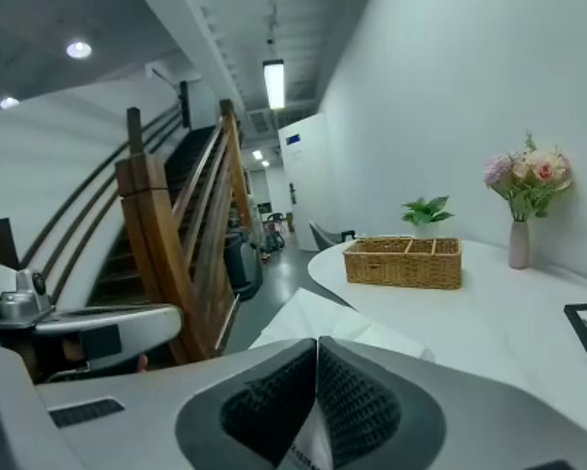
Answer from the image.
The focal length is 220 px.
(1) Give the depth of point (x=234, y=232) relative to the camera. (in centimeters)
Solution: Approximately 239.7 centimeters.
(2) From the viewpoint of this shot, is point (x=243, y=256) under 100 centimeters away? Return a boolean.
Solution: False
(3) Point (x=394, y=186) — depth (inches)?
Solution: Around 51.2 inches.
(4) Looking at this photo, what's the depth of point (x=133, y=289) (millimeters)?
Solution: The camera is 1893 millimeters from point (x=133, y=289).
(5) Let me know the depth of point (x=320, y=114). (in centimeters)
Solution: About 296.7 centimeters from the camera.
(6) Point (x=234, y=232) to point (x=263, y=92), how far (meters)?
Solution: Somewhere around 2.399 meters.
